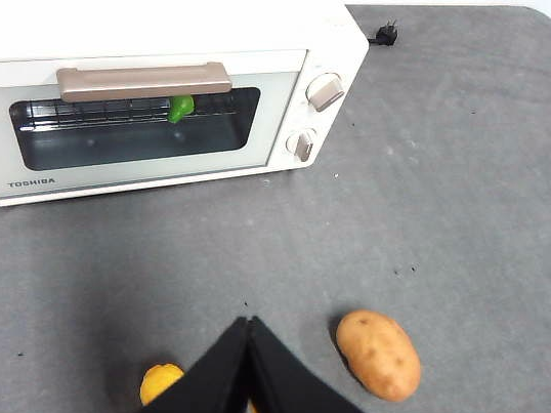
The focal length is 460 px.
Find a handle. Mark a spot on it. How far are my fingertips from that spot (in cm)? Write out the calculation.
Where the fingertips would meet: at (251, 350), depth ≈ 12.3 cm
Handle: at (185, 79), depth ≈ 37.8 cm
Forward = object depth − fingertip depth = 37.8 − 12.3 = 25.5 cm
Right of the fingertips ≈ -5.1 cm
Down from the fingertips ≈ -15.9 cm
Straight-line distance = √(forward² + right² + down²) = √(25.5² + (-5.1)² + (-15.9)²) = 30.5 cm
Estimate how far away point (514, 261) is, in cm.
60.6
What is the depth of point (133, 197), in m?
0.544
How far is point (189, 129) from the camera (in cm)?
50.0
